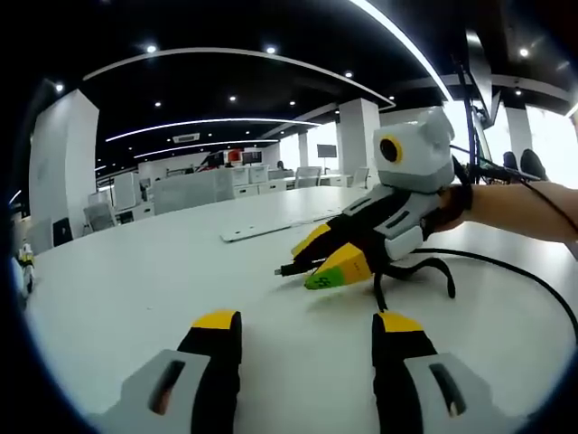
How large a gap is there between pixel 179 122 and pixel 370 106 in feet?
16.339

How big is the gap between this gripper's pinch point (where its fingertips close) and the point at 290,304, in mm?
31

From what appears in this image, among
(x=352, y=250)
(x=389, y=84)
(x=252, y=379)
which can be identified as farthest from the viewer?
(x=389, y=84)

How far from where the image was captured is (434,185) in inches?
5.49

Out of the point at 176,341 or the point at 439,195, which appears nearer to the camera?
the point at 176,341

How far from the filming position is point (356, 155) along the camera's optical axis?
4145mm

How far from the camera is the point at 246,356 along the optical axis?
0.094 meters

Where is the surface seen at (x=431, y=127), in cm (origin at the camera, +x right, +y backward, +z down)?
(11.4, -12.5, -8.3)

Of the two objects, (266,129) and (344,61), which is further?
(266,129)

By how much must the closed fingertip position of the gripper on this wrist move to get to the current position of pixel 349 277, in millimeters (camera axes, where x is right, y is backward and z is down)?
(40, -19, -7)

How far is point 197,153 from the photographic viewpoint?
600.9cm

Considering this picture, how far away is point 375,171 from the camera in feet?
13.623

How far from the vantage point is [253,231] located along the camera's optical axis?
34.3 centimetres

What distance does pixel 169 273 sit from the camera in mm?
198

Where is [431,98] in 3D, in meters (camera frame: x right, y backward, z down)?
(3.148, -3.106, -3.030)

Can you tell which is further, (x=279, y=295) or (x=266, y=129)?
(x=266, y=129)

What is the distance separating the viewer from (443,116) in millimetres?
119

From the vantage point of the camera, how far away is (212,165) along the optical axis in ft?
14.827

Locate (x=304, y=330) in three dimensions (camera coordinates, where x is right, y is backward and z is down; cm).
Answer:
(0.2, -11.8, 7.6)

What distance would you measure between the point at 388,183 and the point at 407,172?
0.117 feet

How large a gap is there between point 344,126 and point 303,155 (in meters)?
2.222

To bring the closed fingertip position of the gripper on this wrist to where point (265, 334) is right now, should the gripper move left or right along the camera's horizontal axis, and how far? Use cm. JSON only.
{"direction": "left", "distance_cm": 2.4}

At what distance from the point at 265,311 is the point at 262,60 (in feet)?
11.726

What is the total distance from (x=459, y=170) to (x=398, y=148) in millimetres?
79

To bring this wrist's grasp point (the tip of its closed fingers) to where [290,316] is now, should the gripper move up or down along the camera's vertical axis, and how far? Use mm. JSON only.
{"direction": "down", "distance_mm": 22}

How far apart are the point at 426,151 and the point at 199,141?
6.978 m

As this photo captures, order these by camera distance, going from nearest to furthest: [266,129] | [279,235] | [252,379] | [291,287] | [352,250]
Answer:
[252,379], [352,250], [291,287], [279,235], [266,129]
